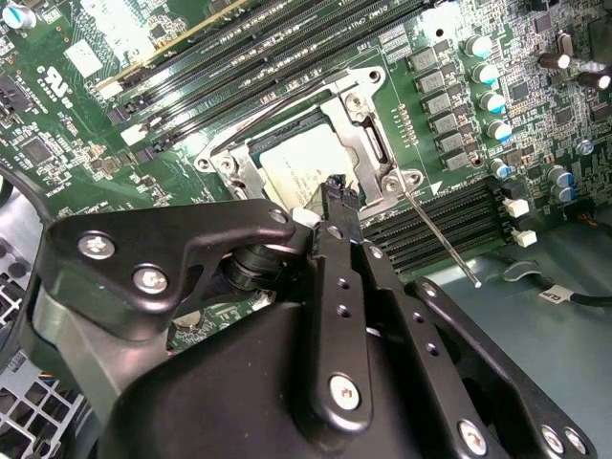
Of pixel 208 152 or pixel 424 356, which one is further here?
pixel 208 152

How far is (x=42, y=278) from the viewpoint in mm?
68

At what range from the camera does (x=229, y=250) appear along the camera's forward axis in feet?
0.33

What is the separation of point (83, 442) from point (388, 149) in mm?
276

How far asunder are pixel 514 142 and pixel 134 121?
0.605 ft

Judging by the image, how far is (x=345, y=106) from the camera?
17.6 centimetres

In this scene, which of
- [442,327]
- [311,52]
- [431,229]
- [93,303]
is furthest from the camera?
[431,229]

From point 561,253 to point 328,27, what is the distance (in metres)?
0.16

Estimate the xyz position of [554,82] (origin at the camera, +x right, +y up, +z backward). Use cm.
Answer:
(11.5, 6.7, -17.3)

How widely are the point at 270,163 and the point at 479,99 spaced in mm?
104

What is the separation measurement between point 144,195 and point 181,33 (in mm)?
85

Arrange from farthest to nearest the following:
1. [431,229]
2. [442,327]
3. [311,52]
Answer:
[431,229] > [311,52] > [442,327]

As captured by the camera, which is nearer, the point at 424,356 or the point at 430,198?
the point at 424,356

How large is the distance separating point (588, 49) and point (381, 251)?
136 mm

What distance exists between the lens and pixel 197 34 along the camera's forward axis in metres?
0.17

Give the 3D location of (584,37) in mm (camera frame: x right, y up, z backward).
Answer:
(122, 83, -163)

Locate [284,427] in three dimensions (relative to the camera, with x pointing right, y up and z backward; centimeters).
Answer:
(-0.3, -3.2, -6.0)

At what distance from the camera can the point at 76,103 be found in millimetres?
181

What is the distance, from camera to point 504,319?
186 mm

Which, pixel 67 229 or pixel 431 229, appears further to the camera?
pixel 431 229

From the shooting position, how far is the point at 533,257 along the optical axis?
0.20 metres

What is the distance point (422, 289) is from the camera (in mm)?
118

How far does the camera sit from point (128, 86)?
0.17 metres
